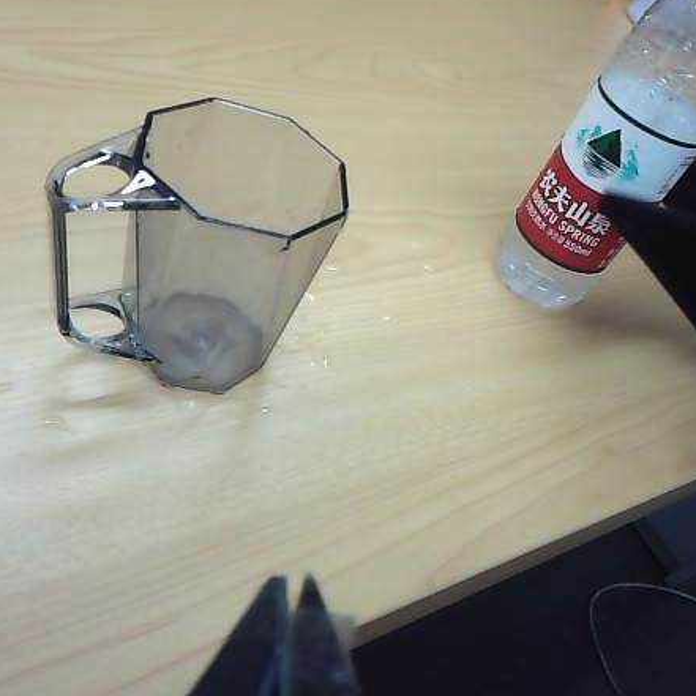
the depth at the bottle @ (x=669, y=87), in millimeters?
Approx. 341 millimeters
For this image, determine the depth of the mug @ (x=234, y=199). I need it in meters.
Approx. 0.301 meters
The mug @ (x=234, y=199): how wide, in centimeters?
Approx. 9.6 centimeters
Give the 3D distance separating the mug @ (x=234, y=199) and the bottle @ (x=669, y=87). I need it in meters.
Approx. 0.212 meters
